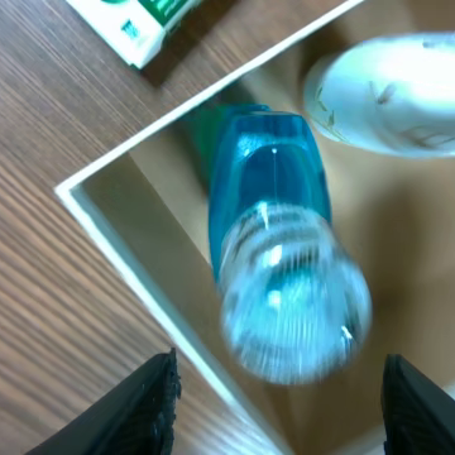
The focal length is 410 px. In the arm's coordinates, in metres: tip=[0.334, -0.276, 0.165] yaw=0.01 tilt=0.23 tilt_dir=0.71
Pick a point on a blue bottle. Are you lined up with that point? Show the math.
Blue bottle: pixel (291, 285)
Where the gripper would land: (232, 199)
Gap right in the image ≈ 0.003 m
Gap up in the image ≈ 0.021 m, ignoring height (the point only appears below the landing spot because of the viewpoint)
Image right, in the arm's axes = (cos(yaw), sin(yaw)) = (cos(0.01), sin(0.01)) = (1.000, 0.010)
Image up, in the arm's axes = (-sin(yaw), cos(yaw)) = (-0.010, 1.000)
Move = gap right * image right + gap up * image up = 0.003 * (1.000, 0.010) + 0.021 * (-0.010, 1.000) = (0.003, 0.021) m
Goal = tip + move = (0.334, -0.276) + (0.003, 0.021) = (0.337, -0.255) m
Distance to move = sqrt(0.003^2 + 0.021^2) = 0.021 m
Lined up (within 0.02 m)? 0.021 >= 0.02, so no
